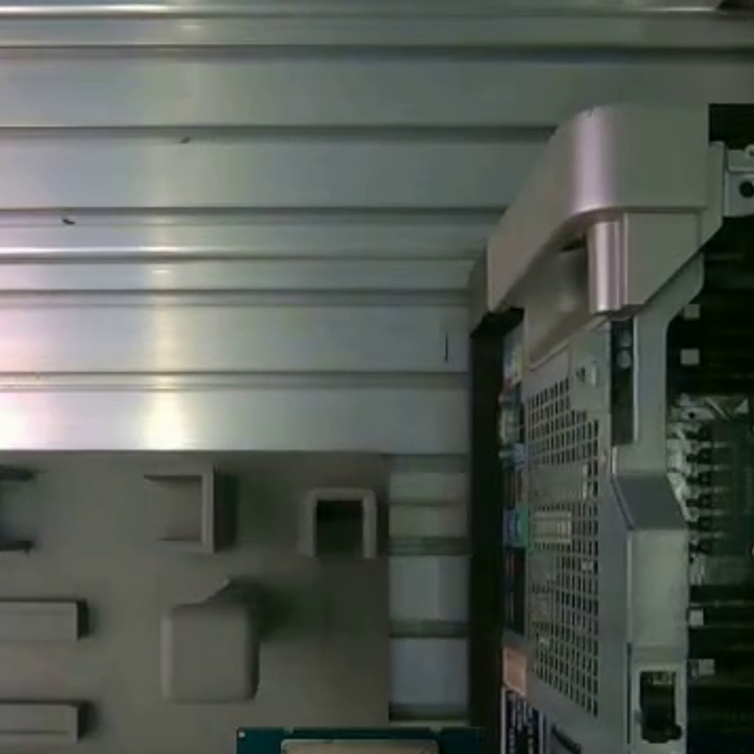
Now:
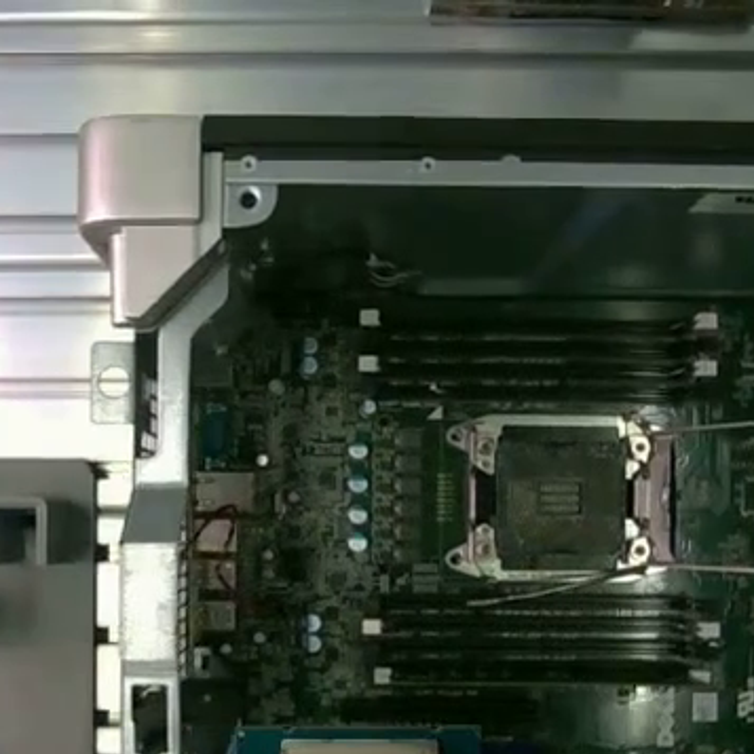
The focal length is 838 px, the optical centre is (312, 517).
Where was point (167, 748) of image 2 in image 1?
[677, 734]
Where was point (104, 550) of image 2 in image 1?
[406, 543]
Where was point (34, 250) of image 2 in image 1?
[326, 241]
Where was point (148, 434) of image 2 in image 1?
[623, 423]
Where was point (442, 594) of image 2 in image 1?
[748, 586]
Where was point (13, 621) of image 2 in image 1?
[314, 616]
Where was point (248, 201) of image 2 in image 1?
[747, 190]
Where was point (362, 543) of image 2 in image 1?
hidden
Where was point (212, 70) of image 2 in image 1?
[503, 63]
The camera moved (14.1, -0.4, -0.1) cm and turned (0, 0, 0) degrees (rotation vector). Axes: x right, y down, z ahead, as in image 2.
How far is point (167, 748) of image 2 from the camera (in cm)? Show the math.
Match in image 1: (677, 734)
Lens distortion: small
Corrected for the turn = (677, 734) rotated by (0, 0, 0) degrees = (677, 734)
Parallax in x = 677 - 167 = 510 px
Pixels from centre = 677 - 312 = 365 px
Depth = (focal length * move right - pixels from centre * move ahead) / parallax = (838 * 14.1 - 365 * (-0.1)) / 510 = (11815.8 - (-36.5)) / 510 = 11852.3 / 510 = 23.2 cm
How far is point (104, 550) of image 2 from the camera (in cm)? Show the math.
Match in image 1: (406, 543)
Lens distortion: small
Corrected for the turn = (406, 543) rotated by (0, 0, 0) degrees = (406, 543)
Parallax in x = 406 - 104 = 302 px
Pixels from centre = 406 - 312 = 94 px
Depth = (focal length * move right - pixels from centre * move ahead) / parallax = (838 * 14.1 - 94 * (-0.1)) / 302 = (11815.8 - (-9.4)) / 302 = 11825.2 / 302 = 39.2 cm
